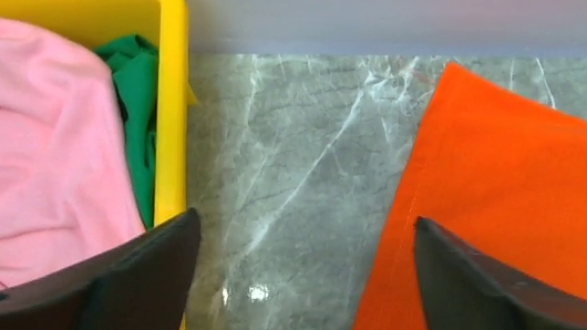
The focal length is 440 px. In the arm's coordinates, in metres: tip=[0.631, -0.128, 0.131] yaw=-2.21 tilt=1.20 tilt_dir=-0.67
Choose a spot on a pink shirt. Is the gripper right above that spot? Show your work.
Pink shirt: pixel (38, 161)
Where the gripper would land: (296, 261)
Offset right in the image ~ -0.131 m
Offset up in the image ~ 0.040 m
Image right, in the arm's axes = (cos(yaw), sin(yaw)) = (cos(-2.21), sin(-2.21)) = (-0.597, -0.803)
Image up, in the arm's axes = (-sin(yaw), cos(yaw)) = (0.803, -0.597)
Move = offset right * image right + offset up * image up = -0.131 * (-0.597, -0.803) + 0.040 * (0.803, -0.597) = (0.110, 0.081) m
Target = tip + move = (0.631, -0.128) + (0.110, 0.081) = (0.741, -0.047) m
Length of the move = sqrt(0.110**2 + 0.081**2) = 0.137 m
Lined up (within 0.02 m)? 0.137 >= 0.02, so no
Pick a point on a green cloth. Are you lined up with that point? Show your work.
Green cloth: pixel (136, 115)
Where the gripper would land: (296, 261)
Offset right in the image ~ -0.080 m
Offset up in the image ~ 0.059 m
Image right, in the arm's axes = (cos(yaw), sin(yaw)) = (cos(-2.21), sin(-2.21)) = (-0.597, -0.803)
Image up, in the arm's axes = (-sin(yaw), cos(yaw)) = (0.803, -0.597)
Move = offset right * image right + offset up * image up = -0.080 * (-0.597, -0.803) + 0.059 * (0.803, -0.597) = (0.095, 0.029) m
Target = tip + move = (0.631, -0.128) + (0.095, 0.029) = (0.726, -0.099) m
Length of the move = sqrt(0.095**2 + 0.029**2) = 0.099 m
Lined up (within 0.02 m)? 0.099 >= 0.02, so no
